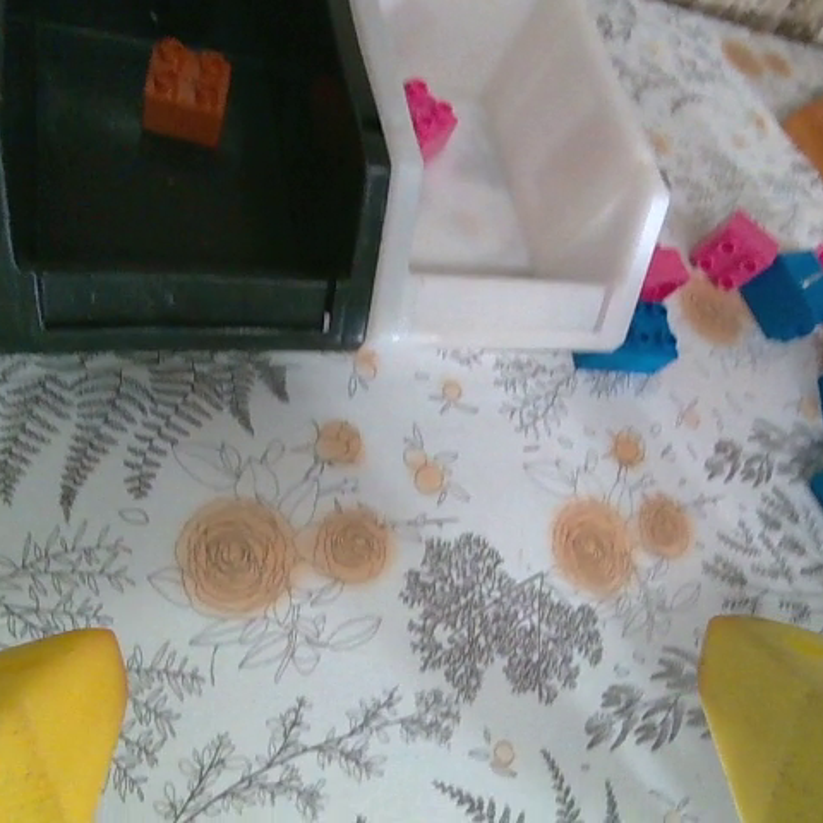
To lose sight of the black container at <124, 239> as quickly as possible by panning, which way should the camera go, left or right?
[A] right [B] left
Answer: [A]
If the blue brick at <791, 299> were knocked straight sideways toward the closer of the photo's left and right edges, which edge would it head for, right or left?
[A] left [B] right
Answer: [B]
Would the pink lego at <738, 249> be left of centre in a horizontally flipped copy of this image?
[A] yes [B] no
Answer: [A]
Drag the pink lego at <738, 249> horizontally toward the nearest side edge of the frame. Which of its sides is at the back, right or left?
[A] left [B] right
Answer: [A]
